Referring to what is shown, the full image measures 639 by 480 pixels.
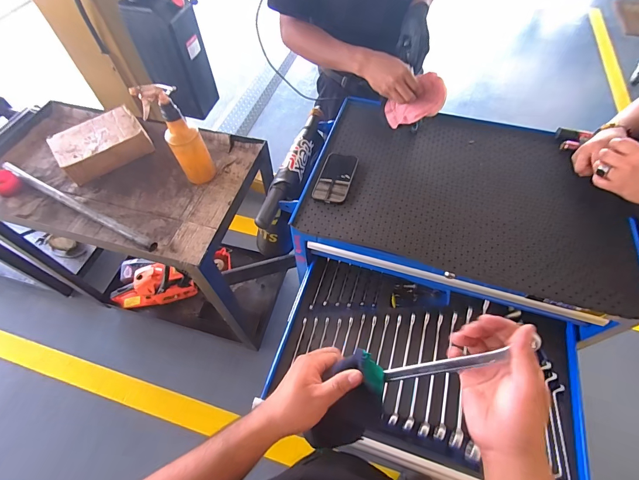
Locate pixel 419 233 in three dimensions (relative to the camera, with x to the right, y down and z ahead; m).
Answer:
(0.199, -0.012, 0.650)

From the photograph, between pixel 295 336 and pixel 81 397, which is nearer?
pixel 295 336

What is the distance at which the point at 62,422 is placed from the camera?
140.9 centimetres

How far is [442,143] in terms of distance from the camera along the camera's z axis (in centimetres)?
82.0

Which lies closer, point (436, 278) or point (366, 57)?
point (436, 278)

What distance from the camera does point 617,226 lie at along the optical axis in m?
0.67

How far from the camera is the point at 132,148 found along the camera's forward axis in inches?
39.07

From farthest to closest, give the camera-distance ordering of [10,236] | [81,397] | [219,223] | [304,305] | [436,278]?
[81,397] → [10,236] → [219,223] → [304,305] → [436,278]

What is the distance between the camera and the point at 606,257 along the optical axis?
2.059 ft

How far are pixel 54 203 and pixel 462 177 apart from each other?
1.12 m

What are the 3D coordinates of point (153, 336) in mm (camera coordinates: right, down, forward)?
(-796, 463, 1558)

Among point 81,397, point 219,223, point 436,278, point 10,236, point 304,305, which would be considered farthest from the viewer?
point 81,397

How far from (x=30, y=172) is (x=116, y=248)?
439mm

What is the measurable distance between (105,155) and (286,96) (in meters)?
1.86

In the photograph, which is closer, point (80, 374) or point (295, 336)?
point (295, 336)

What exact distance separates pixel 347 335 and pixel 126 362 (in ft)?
4.32

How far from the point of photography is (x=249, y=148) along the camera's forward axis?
3.380 ft

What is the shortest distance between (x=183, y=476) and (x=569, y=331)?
30.26 inches

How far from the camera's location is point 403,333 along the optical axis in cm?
70.9

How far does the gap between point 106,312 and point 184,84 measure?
44.72 inches

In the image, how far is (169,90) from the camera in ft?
2.52

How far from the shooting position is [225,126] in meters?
2.34

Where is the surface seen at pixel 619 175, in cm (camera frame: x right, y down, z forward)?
(53.5, -11.4, 58.0)
